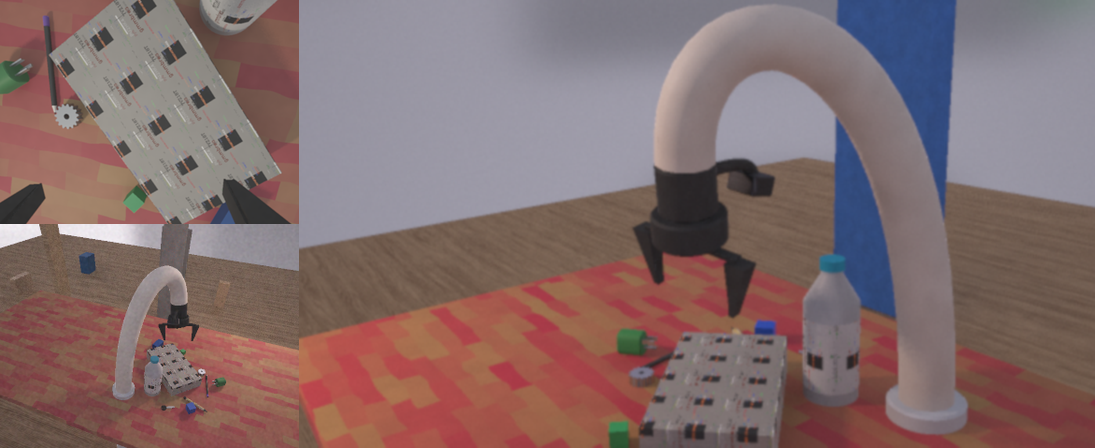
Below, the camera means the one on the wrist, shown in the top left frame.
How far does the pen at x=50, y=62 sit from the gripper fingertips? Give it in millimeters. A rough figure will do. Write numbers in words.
Two hundred twenty-three millimetres
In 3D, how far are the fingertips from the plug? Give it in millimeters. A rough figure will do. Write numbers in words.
Two hundred twenty-nine millimetres
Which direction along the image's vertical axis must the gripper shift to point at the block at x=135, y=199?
Down
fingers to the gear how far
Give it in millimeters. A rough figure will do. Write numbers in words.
One hundred ninety-two millimetres
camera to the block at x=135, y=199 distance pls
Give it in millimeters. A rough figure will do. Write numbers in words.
Two hundred sixty-nine millimetres
